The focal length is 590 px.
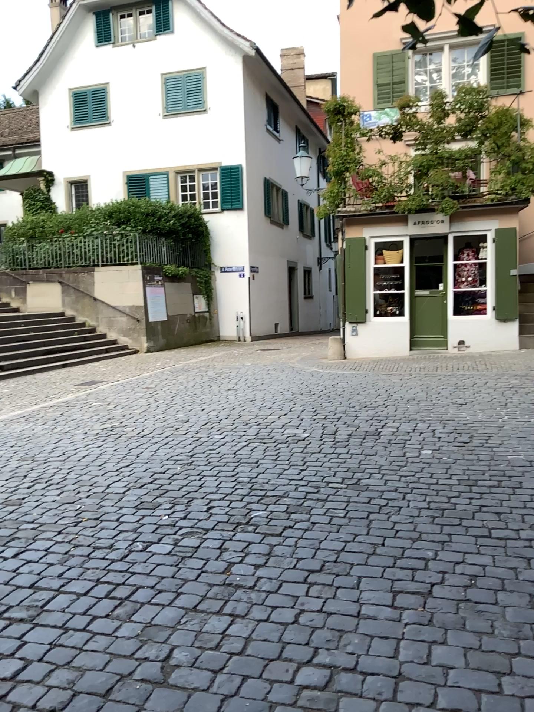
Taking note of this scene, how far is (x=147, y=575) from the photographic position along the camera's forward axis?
123 inches

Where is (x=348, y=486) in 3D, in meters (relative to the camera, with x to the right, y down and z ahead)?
(0.58, 0.97, 4.33)

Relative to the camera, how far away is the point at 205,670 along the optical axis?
7.66 feet

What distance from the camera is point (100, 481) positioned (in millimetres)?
4695

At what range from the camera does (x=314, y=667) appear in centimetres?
231

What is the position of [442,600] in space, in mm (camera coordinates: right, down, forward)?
(806, 1143, 2736)

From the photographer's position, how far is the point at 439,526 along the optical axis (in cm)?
356

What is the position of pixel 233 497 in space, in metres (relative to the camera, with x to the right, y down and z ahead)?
(-0.25, 1.03, 4.22)

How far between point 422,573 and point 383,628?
54 centimetres

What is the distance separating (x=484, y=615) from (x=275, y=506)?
168 cm

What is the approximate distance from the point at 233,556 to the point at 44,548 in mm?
1179

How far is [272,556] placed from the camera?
10.8ft

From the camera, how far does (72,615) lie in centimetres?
279

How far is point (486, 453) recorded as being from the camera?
491cm

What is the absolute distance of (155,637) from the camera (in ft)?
8.44
